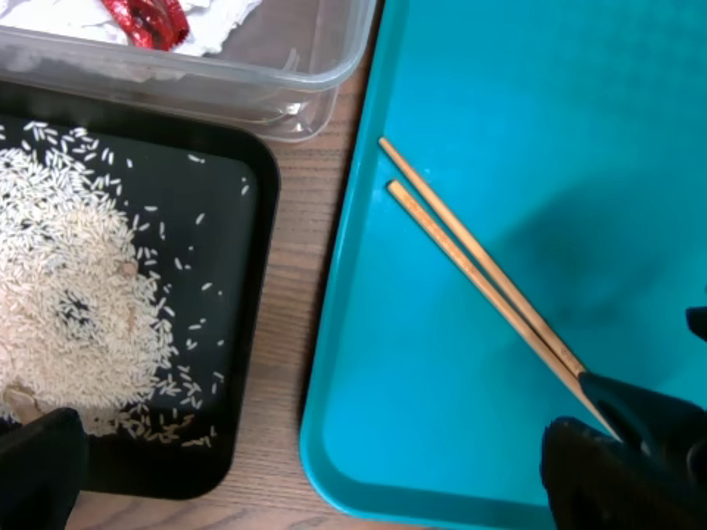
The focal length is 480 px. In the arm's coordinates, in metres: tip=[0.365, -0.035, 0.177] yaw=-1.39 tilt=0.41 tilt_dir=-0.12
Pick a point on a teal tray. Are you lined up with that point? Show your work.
Teal tray: at (582, 115)
Spot straight below the gripper: (273, 302)
Offset right in the picture ~ 0.187 m
Offset up in the picture ~ 0.114 m
Picture right, in the arm's axes = (cos(yaw), sin(yaw)) = (cos(-1.39), sin(-1.39)) = (0.180, -0.984)
Picture up, in the arm's axes = (-sin(yaw), cos(yaw)) = (0.984, 0.180)
Move = offset right * picture right + offset up * picture up = 0.187 * (0.180, -0.984) + 0.114 * (0.984, 0.180) = (0.146, -0.163) m
New position = tip + move = (0.365, -0.035) + (0.146, -0.163) = (0.511, -0.198) m
Distance to move = sqrt(0.146**2 + (-0.163)**2) = 0.219 m
Lined up (within 0.02 m)? 0.219 >= 0.02, so no
